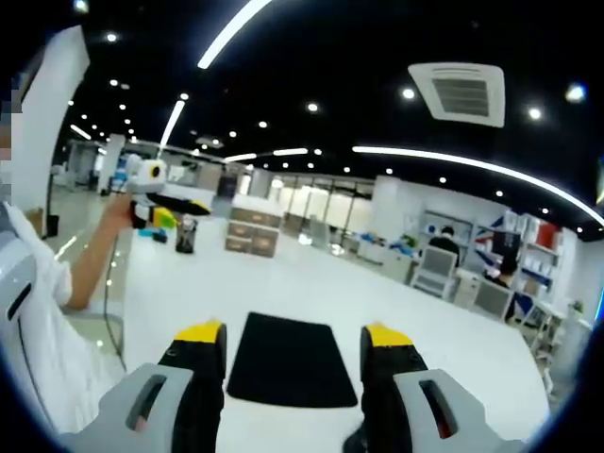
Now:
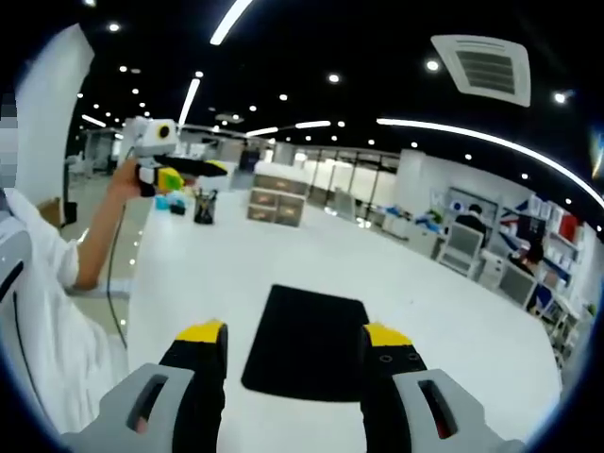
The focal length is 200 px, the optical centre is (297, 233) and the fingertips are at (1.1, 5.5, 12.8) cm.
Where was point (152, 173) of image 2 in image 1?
[147, 211]
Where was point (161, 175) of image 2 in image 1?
[157, 214]
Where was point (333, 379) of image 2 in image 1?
[309, 390]
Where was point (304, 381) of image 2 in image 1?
[282, 391]
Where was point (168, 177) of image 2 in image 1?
[163, 217]
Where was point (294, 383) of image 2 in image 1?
[274, 393]
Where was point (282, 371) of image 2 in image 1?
[262, 383]
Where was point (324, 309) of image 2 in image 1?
[296, 332]
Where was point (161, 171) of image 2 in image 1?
[156, 210]
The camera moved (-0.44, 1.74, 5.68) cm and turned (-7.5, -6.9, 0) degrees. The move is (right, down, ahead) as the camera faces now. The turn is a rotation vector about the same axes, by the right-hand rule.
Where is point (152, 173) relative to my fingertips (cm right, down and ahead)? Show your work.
In image 1: (147, 211)
Lens distortion: large, but it has little effect on this depth
Without the rotation = (147, 211) rotated by (7.5, 6.9, 0) degrees = (179, 187)
Shift in x = 179 - 152 = 27 px
Pixels from centre = 179 - 297 = -118 px
Depth = (focal length * move right - pixels from centre * move ahead) / shift = (200 * (-0.44) - (-118) * 5.68) / 27 = (-88 - (-670.24)) / 27 = 582.24 / 27 = 21.6 cm
Right of the camera: about -20.2 cm
Down from the camera: about -8.5 cm
Offset = (right, down, depth) - fingertips = (-20.2, -8.5, 21.6) - (1.1, 5.5, 12.8) = (-21.3, -14.0, 8.8) cm
If I closed now, would that point be between the fingertips? no
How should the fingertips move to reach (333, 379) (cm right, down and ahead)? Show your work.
In image 1: (309, 390)
Lens distortion: too large to triangulate
Depth: about 21.2 cm
Right of the camera: about 4.8 cm
Down from the camera: about 19.5 cm
Offset = (right, down, depth) - fingertips = (4.8, 19.5, 21.2) - (1.1, 5.5, 12.8) = (3.7, 14.0, 8.4) cm
If I closed now, would that point be between the fingertips? no
